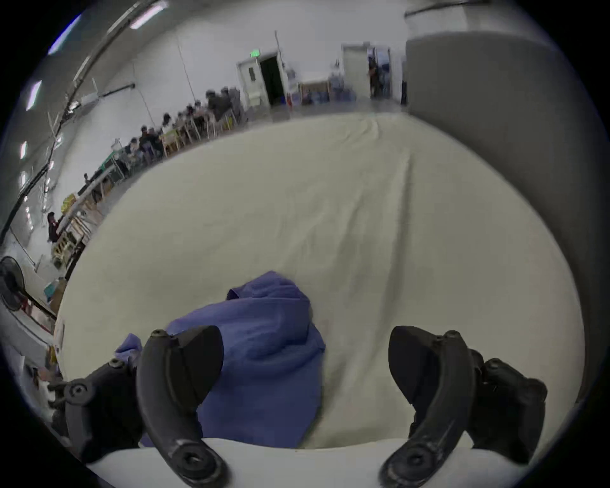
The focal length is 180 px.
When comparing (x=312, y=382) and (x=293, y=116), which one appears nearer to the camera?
(x=312, y=382)

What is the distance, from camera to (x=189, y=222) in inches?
14.00

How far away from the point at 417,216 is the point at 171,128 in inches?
223.78

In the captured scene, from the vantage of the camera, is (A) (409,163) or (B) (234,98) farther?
(B) (234,98)

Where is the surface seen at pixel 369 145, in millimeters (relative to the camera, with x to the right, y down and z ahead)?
(191, -291, 463)

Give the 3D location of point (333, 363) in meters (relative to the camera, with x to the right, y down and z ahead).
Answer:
(0.028, 0.117, 0.152)

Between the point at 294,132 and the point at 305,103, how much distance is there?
18.476 feet

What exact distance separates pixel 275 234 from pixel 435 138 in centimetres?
68.1

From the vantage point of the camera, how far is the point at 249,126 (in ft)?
11.94

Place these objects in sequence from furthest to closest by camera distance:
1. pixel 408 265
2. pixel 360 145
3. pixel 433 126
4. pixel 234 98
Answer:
pixel 234 98 > pixel 433 126 > pixel 360 145 > pixel 408 265

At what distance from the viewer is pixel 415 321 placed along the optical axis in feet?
0.53

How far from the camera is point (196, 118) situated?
142.00 inches

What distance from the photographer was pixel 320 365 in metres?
0.15

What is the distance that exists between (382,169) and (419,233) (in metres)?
0.20

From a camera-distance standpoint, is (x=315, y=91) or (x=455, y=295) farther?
(x=315, y=91)

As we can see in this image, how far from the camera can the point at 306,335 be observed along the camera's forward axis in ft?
0.56

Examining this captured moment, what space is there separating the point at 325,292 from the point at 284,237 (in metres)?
0.11

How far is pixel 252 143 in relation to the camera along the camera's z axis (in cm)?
66.8

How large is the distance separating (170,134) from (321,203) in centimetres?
554.4

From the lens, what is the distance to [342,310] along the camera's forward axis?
0.19 meters

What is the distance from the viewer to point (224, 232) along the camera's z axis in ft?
1.01

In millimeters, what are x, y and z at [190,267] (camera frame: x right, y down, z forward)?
(-194, 40, 265)

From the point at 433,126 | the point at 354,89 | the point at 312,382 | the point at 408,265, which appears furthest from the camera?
the point at 354,89
